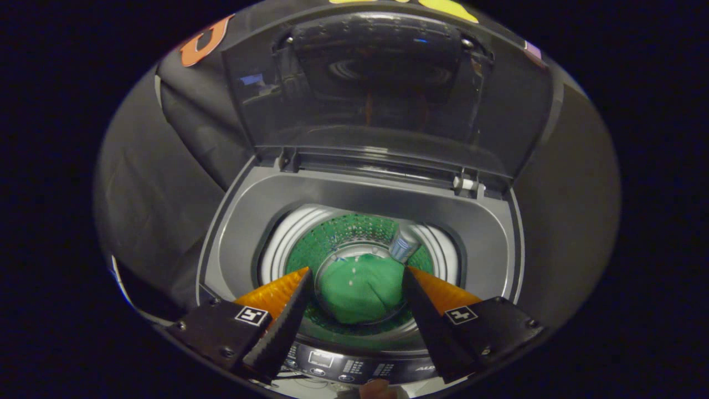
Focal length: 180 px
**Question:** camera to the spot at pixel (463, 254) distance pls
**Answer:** 7.0 inches

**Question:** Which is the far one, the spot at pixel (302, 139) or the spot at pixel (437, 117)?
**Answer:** the spot at pixel (302, 139)

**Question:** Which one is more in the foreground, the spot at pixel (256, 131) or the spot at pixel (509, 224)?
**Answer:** the spot at pixel (509, 224)

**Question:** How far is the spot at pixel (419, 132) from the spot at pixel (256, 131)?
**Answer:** 9.0 inches

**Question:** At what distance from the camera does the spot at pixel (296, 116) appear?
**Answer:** 7.5 inches

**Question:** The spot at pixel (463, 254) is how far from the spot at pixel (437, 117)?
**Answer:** 7.2 inches

